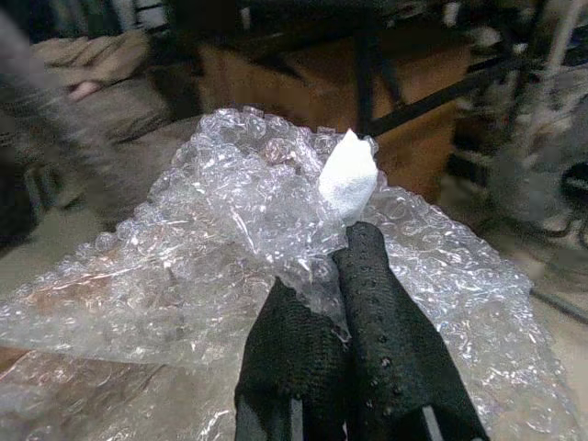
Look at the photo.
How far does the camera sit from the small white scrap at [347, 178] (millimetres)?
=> Close to 85 mm.
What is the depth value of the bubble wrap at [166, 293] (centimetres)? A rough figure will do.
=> Somewhere near 10 cm.
